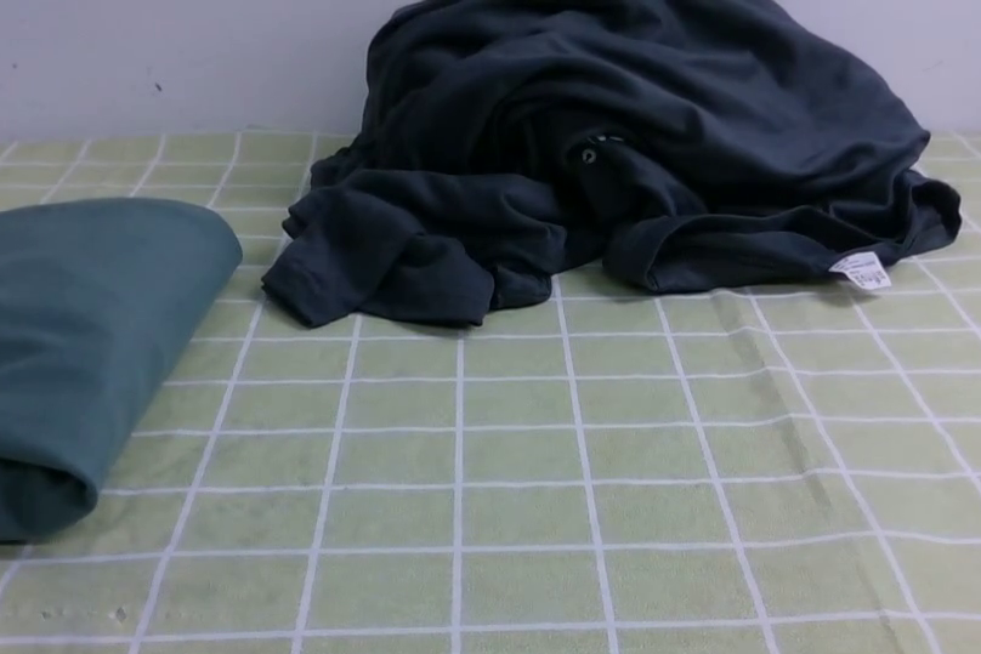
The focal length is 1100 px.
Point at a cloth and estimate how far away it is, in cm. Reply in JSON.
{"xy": [658, 135], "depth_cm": 49.0}
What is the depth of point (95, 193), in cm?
62.6
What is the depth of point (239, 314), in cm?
48.7
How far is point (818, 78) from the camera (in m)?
0.550
